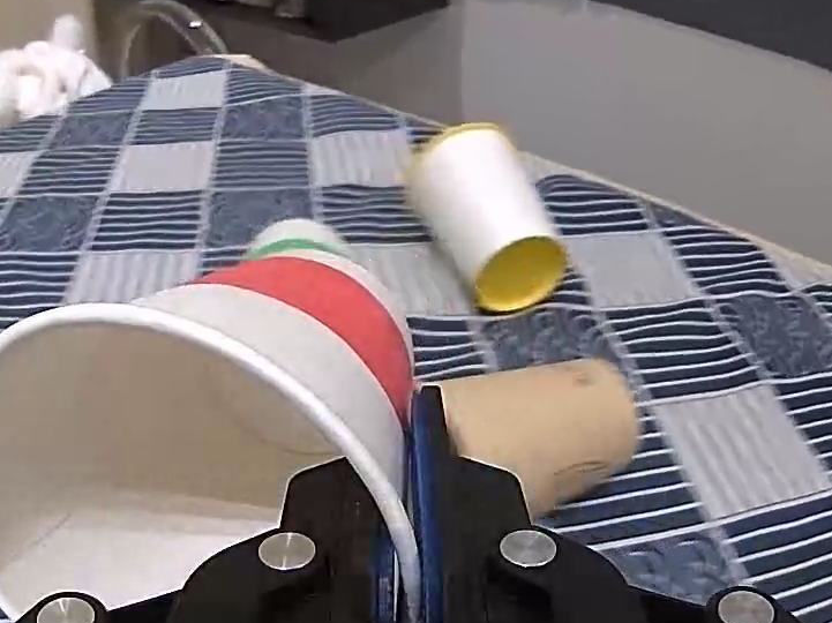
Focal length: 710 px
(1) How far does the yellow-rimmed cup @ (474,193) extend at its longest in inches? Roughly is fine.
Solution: 4 inches
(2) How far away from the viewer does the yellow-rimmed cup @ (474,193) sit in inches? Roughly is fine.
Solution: 15 inches
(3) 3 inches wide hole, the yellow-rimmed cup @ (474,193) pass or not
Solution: yep
